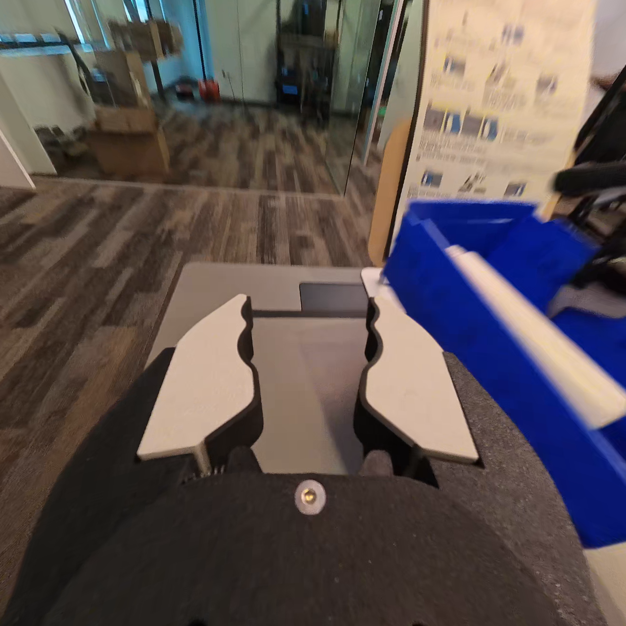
distance from camera to the surface at (275, 461) = 36.0 centimeters.
the surface at (379, 63) camera depth = 354.0 centimeters.
estimated depth of the surface at (200, 245) = 193.0 centimeters.
